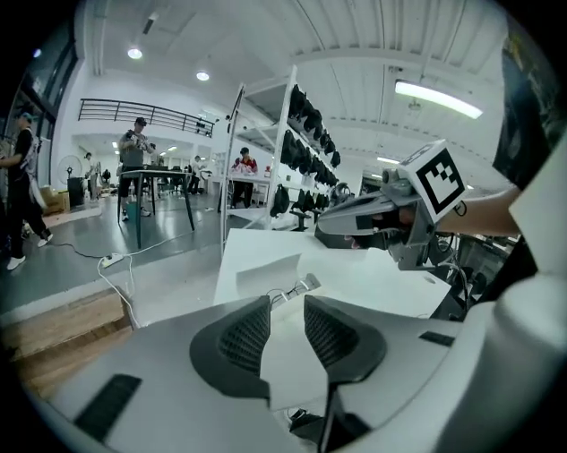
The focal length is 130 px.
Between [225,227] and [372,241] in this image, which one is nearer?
[372,241]

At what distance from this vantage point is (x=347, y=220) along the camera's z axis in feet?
0.525

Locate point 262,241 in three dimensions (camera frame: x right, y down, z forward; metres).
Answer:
(-0.081, 0.058, 0.526)

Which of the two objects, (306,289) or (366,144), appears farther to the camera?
(366,144)

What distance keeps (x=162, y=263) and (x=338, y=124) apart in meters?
4.180

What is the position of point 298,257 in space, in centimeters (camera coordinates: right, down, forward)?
(3.8, 7.7, 32.9)

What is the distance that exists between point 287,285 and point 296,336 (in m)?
0.126

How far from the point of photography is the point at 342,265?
1.394 ft

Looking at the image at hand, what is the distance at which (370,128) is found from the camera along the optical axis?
2458 mm

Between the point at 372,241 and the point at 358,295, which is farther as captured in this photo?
the point at 358,295

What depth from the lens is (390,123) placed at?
85.01 inches

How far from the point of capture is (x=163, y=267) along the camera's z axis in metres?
0.962

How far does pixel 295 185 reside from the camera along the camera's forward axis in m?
1.288

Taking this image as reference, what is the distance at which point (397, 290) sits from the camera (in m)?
0.306

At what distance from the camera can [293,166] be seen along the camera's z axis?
3.716 ft

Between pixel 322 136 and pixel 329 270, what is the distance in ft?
5.849

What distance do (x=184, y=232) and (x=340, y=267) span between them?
1.910 m

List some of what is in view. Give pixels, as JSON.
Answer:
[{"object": "lid", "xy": [267, 266]}]
